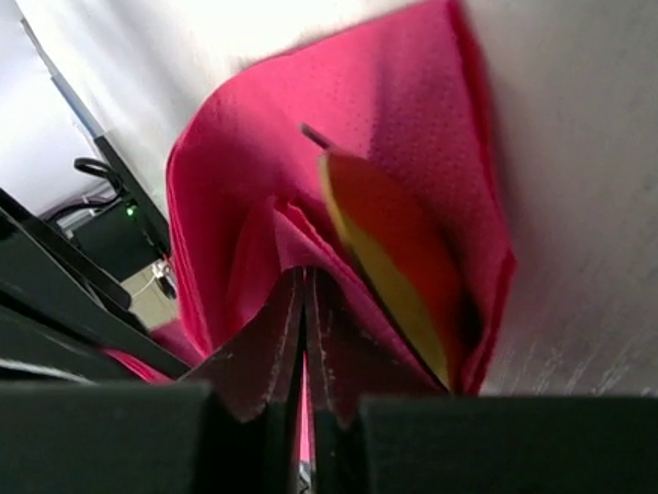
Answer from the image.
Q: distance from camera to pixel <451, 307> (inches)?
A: About 3.9in
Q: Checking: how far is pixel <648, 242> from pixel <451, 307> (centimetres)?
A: About 3.6cm
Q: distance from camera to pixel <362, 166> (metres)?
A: About 0.098m
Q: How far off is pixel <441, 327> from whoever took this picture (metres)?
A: About 0.097m
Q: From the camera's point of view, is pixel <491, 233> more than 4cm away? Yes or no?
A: Yes
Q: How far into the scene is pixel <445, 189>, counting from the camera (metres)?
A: About 0.091m
